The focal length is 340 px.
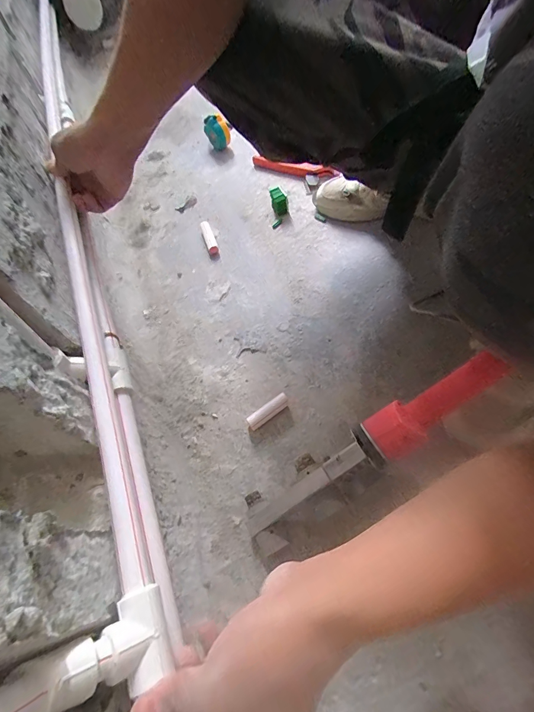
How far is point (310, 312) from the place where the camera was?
23.31 inches

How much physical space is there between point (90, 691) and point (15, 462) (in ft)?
0.519

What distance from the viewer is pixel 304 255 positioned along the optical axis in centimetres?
66.1

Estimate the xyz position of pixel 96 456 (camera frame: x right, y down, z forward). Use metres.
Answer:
(-0.158, 0.093, 0.317)

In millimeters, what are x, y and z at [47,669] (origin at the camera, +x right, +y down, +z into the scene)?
(-116, 166, 180)

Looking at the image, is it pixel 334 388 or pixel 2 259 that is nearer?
pixel 2 259

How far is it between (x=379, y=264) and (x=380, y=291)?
0.066 metres

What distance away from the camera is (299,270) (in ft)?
2.105

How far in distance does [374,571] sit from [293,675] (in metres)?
0.068

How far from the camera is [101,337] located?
385mm

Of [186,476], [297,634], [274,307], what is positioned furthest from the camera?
[274,307]

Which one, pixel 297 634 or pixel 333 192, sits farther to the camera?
pixel 333 192

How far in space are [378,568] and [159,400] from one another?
1.250ft

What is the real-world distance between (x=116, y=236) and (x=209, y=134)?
0.386 m

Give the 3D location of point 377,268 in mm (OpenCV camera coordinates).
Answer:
(205, -164, 633)

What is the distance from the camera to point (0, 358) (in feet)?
0.710

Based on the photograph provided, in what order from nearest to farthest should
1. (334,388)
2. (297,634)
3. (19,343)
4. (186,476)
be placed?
(297,634)
(19,343)
(186,476)
(334,388)

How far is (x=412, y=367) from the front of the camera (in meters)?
0.515

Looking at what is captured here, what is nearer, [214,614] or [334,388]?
[214,614]

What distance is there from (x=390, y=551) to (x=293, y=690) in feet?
0.292

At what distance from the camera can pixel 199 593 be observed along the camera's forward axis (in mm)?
371

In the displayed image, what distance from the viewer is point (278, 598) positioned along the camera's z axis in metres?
0.195

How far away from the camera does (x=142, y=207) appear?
2.510ft
